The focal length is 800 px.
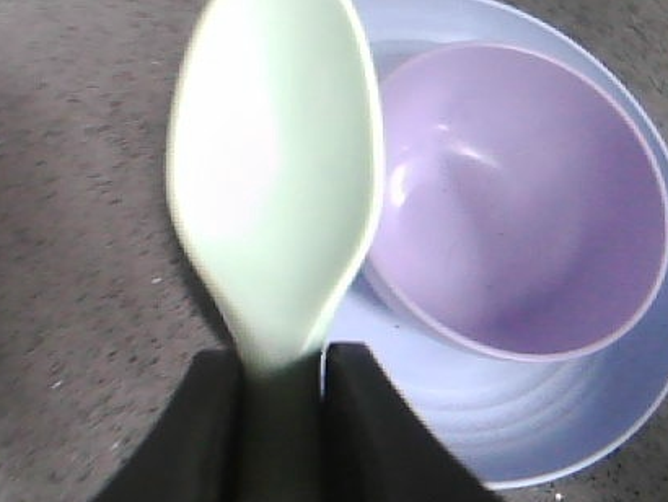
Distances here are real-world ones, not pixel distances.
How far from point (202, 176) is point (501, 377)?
25.5cm

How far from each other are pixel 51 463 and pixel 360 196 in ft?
0.757

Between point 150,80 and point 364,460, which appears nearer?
point 364,460

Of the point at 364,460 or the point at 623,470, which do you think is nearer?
the point at 364,460

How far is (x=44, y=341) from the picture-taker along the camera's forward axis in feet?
1.043

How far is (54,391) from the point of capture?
31.3 centimetres

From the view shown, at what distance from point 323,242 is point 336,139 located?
0.016 m

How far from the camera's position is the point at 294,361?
0.117m

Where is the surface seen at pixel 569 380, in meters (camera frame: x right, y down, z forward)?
(0.099, 0.055, 0.357)

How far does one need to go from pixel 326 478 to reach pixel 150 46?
301 millimetres

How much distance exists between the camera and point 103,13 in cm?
37.0

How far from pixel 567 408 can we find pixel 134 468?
29.2 centimetres

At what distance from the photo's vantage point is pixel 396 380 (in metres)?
0.337

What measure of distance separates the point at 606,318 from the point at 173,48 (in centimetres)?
22.2

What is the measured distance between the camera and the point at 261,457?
0.113 m

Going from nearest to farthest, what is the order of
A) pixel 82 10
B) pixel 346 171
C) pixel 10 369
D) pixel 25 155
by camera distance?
pixel 346 171 < pixel 10 369 < pixel 25 155 < pixel 82 10

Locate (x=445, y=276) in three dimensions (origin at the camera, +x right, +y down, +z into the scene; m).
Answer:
(0.049, 0.011, 0.359)

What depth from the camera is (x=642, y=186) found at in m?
0.343

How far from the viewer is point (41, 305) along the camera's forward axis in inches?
12.66

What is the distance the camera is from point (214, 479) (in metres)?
0.084

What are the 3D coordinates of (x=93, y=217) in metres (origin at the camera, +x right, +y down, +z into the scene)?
(-0.102, -0.014, 0.337)

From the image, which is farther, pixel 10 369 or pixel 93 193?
pixel 93 193

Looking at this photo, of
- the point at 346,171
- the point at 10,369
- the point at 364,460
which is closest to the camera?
the point at 364,460
